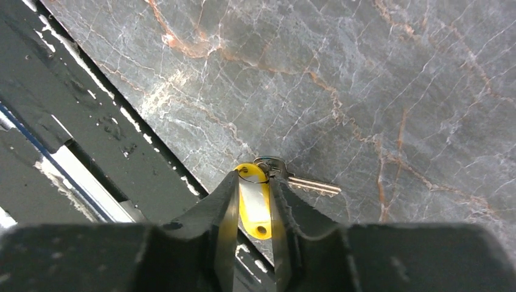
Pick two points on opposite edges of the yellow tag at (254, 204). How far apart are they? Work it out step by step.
Real size ~ 4.1 cm
Edge pixels: (250, 163), (258, 238)
Size in pixels = sqrt((258 - 250)**2 + (238 - 163)**2) = 75 px
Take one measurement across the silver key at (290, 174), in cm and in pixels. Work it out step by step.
Real size ~ 5.1 cm
Edge pixels: (256, 158), (333, 195)
Size in pixels = sqrt((333 - 256)**2 + (195 - 158)**2) = 85 px
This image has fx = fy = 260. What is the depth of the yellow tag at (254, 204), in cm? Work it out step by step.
Depth = focal length * real size / size in pixels = 260 * 4.1 / 75 = 14.2 cm
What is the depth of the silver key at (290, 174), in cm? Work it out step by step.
Depth = focal length * real size / size in pixels = 260 * 5.1 / 85 = 15.6 cm
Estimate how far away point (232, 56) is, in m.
0.143
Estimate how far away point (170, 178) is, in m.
0.163
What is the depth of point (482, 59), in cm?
13.1
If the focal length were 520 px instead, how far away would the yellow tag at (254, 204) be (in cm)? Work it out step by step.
Depth = focal length * real size / size in pixels = 520 * 4.1 / 75 = 28.4 cm
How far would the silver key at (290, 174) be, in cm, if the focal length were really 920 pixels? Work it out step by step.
Depth = focal length * real size / size in pixels = 920 * 5.1 / 85 = 55.2 cm
